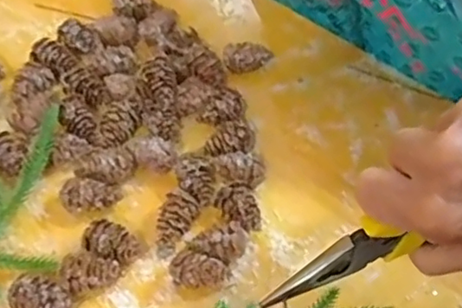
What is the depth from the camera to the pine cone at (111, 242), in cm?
36.2
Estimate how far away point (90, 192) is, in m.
0.364
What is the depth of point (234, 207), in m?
0.372
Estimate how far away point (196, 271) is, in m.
0.345
